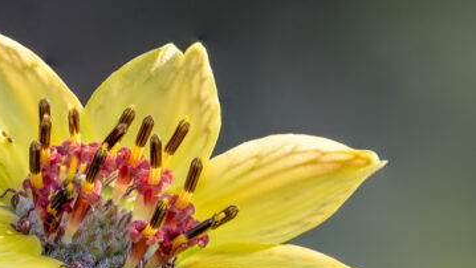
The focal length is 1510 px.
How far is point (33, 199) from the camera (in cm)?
9.7
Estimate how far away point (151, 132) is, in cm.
10.7
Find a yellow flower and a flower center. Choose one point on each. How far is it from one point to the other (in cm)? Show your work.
Yellow flower: at (105, 219), depth ≈ 9.8 cm
Flower center: at (112, 202), depth ≈ 9.9 cm
Offset in the image plane ≈ 0.1 cm
Depth offset = 9.9 - 9.8 = 0.1 cm
Total distance = √(offset in the image plane² + depth offset²) = √(0.1² + 0.1²) = 0.1 cm
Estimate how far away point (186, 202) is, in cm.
10.1
